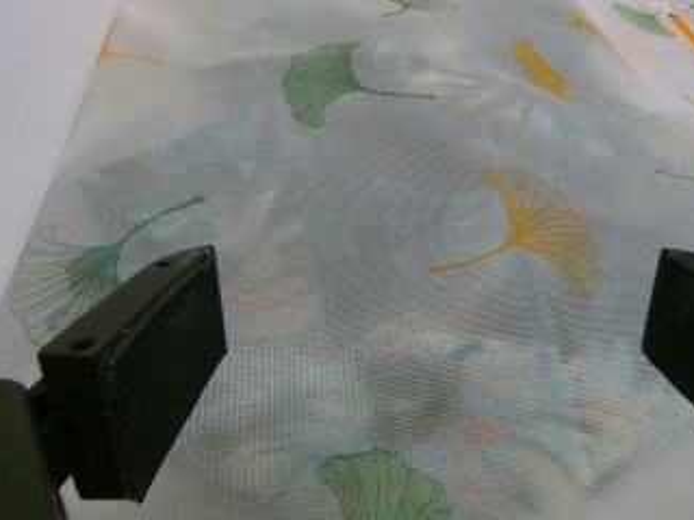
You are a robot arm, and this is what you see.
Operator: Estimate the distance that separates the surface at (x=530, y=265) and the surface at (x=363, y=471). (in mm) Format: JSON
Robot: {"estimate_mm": 95}
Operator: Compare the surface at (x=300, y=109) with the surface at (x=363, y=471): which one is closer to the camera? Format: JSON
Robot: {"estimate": "surface at (x=363, y=471)"}
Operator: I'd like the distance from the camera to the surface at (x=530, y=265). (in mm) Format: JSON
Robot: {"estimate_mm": 170}
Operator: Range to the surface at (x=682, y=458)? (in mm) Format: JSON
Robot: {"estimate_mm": 140}
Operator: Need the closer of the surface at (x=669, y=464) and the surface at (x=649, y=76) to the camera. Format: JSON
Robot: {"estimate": "surface at (x=669, y=464)"}
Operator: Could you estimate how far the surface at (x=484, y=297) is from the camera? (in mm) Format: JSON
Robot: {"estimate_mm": 162}
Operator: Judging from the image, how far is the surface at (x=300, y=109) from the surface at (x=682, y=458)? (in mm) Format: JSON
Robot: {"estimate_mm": 191}
